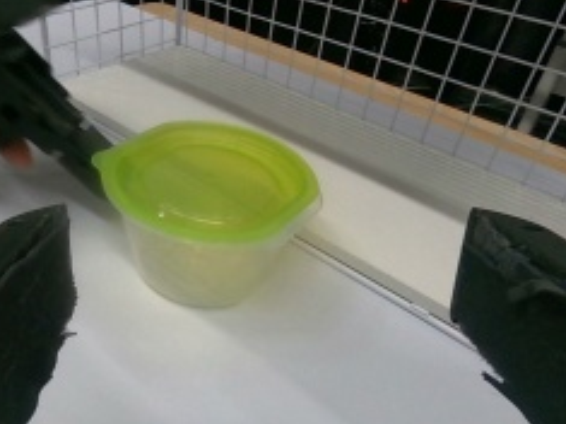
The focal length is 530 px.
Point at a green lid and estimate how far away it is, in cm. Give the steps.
Pixel: (203, 179)
Edges: (103, 173), (319, 191)
Apparent span = sqrt((319 - 103)^2 + (191 - 173)^2) = 217 px
True span: about 10.7 cm
Depth = focal length * true span / apparent span = 530 * 10.7 / 217 = 26.1 cm
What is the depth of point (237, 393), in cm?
23.6
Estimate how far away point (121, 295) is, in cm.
27.9
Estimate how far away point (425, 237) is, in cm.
31.5
